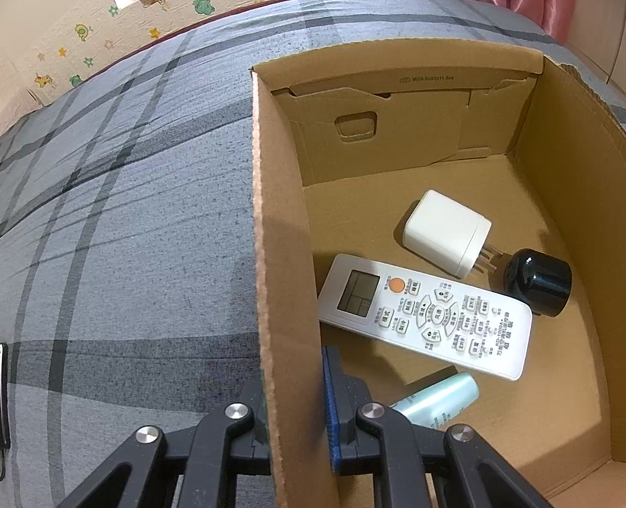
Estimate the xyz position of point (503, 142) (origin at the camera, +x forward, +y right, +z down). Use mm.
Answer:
(209, 170, -103)

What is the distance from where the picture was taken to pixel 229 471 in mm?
60

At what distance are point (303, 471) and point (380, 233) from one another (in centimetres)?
16.6

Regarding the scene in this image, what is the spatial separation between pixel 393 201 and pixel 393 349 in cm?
11.0

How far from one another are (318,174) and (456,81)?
0.425 feet

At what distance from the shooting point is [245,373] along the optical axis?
0.568 ft

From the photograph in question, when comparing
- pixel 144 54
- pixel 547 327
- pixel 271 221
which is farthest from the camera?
pixel 144 54

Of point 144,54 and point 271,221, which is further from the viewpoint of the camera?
point 144,54

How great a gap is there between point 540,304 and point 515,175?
0.431 feet

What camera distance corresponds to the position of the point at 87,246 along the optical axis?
259 mm

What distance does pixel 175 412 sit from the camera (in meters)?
0.163

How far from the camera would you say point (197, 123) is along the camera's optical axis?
1.079 feet

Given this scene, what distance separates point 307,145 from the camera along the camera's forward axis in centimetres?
20.4

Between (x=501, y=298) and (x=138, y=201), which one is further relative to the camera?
(x=138, y=201)

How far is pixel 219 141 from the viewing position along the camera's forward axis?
0.297m

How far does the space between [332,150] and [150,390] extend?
22.3cm

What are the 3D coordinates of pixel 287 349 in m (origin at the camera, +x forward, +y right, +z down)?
(0.082, -0.007, 0.027)

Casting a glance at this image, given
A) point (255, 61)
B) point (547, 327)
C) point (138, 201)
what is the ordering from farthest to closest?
point (255, 61)
point (138, 201)
point (547, 327)

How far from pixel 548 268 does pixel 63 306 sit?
41.7 centimetres

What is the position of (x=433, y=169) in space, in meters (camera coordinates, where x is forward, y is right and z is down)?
(0.226, 0.101, -0.072)

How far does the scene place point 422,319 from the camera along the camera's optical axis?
0.152 m

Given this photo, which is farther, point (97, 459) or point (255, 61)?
point (255, 61)

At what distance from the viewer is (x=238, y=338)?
0.610 feet
